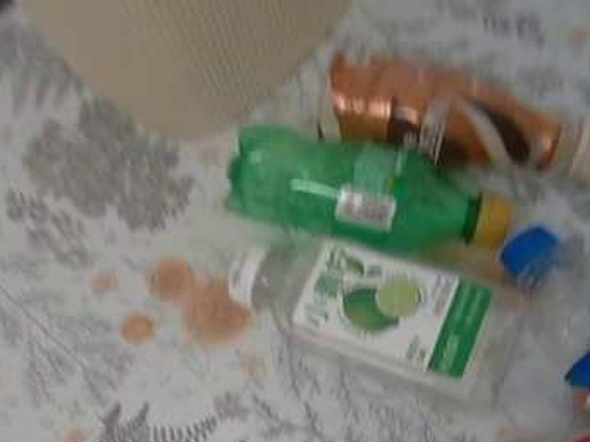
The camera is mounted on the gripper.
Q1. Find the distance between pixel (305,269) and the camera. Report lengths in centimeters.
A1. 37.9

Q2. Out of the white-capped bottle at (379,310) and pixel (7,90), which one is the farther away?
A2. pixel (7,90)

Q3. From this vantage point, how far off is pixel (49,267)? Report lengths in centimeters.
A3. 46.5

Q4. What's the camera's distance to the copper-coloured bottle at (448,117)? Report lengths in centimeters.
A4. 40.2

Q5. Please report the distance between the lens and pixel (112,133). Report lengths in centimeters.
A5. 51.4

